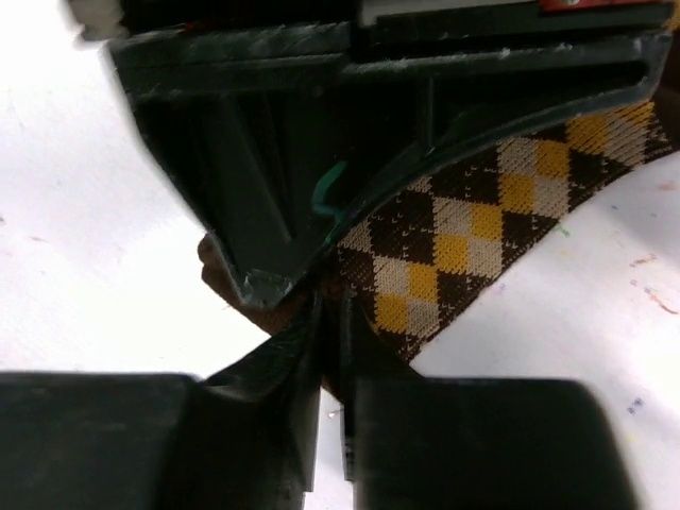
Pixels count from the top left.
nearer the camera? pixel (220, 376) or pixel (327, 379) pixel (220, 376)
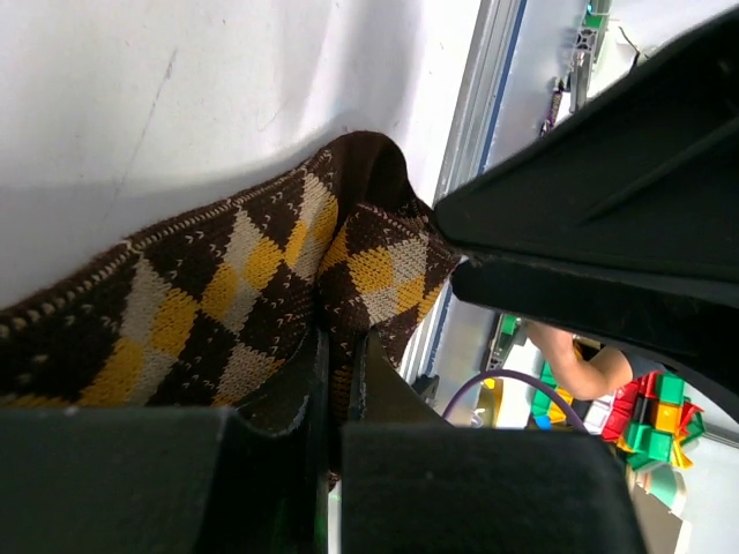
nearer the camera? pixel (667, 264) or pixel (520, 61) pixel (667, 264)
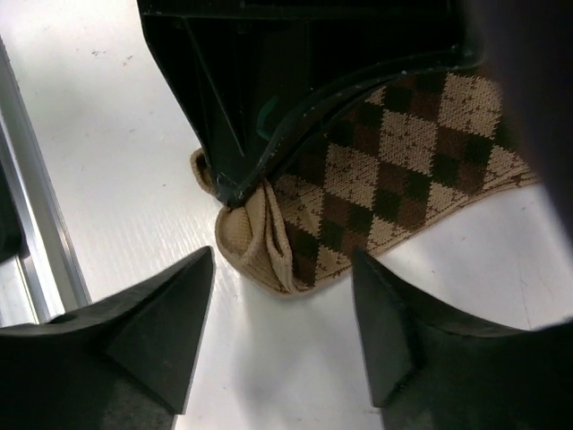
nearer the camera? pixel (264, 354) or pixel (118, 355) pixel (118, 355)
